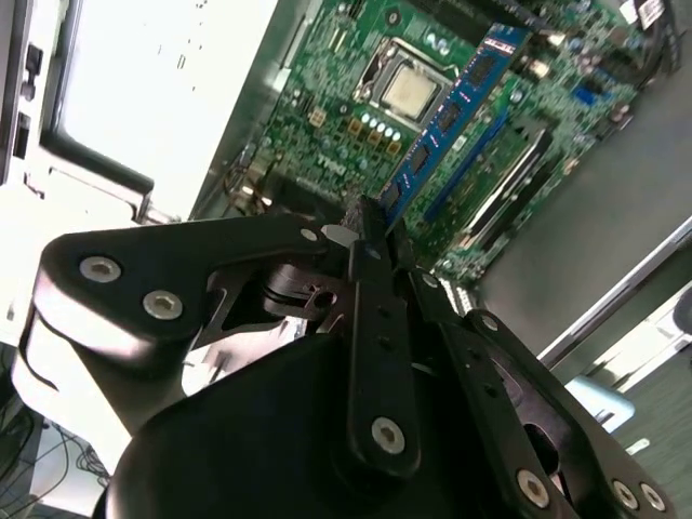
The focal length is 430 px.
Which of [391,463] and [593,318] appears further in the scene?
[593,318]

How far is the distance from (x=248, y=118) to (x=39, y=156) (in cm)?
12.4

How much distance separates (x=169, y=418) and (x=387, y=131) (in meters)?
0.317

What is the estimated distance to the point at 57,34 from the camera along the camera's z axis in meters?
0.188

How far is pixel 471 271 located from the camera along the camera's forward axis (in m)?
0.420

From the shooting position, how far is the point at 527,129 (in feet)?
0.992

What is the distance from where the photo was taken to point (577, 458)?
9.1 centimetres

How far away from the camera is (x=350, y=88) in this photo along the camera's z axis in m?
0.336

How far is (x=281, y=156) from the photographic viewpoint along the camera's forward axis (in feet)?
1.190

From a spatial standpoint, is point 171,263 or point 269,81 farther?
point 269,81

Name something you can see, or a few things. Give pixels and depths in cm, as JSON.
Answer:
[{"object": "green motherboard", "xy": [325, 97], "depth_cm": 34.1}]

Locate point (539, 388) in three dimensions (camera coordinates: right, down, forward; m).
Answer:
(0.048, 0.032, 0.104)

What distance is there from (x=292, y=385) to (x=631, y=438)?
2348mm

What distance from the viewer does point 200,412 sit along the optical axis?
6.3 centimetres

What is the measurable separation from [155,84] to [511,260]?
31.8 centimetres

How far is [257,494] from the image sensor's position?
57 mm

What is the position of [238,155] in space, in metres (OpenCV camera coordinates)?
(-0.085, -0.081, 0.345)
